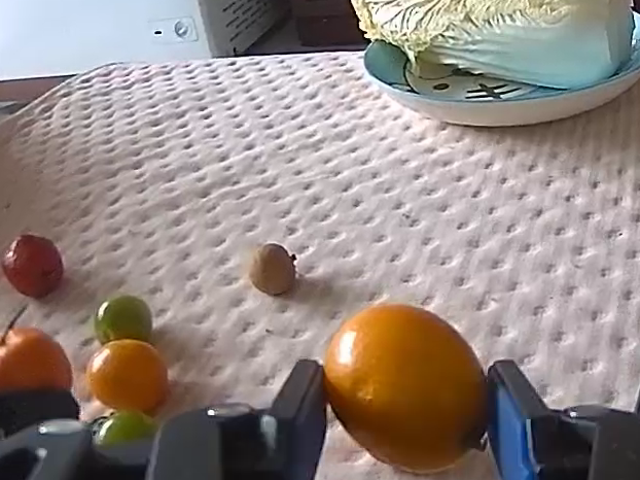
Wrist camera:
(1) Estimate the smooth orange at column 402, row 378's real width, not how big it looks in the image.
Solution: Around 3.2 centimetres.
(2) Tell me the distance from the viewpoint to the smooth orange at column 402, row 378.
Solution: Around 12.9 centimetres.
